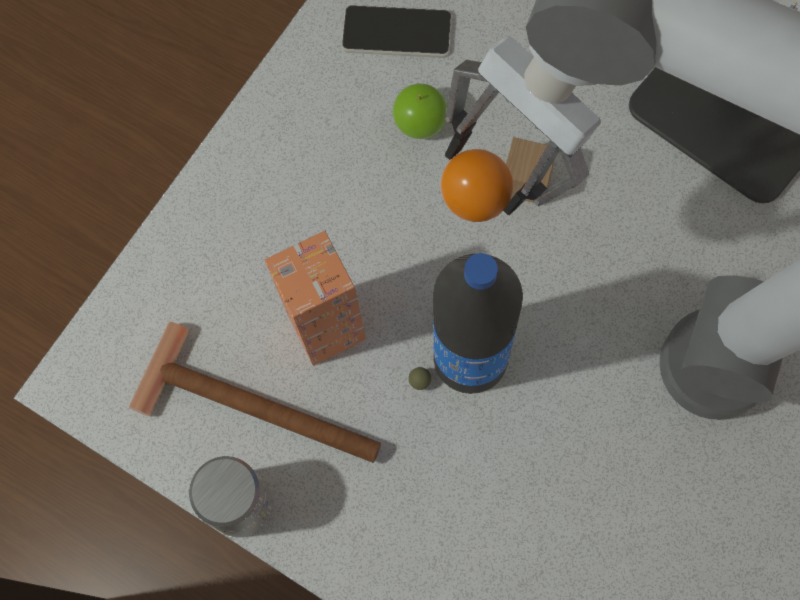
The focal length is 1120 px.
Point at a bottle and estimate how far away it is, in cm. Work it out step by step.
Position in the image: (475, 321)
Edge pixels: (433, 323), (517, 323)
Size in the image = 517 - 433 = 84 px
Actual size ≈ 8.6 cm
Depth = focal length * actual size / size in the image = 1120 * 8.6 / 84 = 114.7 cm
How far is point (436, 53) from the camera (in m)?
1.433
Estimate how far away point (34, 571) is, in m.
2.128
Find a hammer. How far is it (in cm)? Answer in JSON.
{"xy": [238, 399], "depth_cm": 128.2}
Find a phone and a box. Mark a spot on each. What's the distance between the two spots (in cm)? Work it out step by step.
Phone: at (396, 31), depth ≈ 144.4 cm
Box: at (318, 297), depth ≈ 113.8 cm
Offset in the image plane ≈ 35.3 cm
Depth offset = 144.4 - 113.8 = 30.6 cm
Straight-line distance = sqrt(offset in the image plane^2 + depth offset^2) = sqrt(35.3^2 + 30.6^2) = 46.7 cm
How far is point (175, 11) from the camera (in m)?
2.500
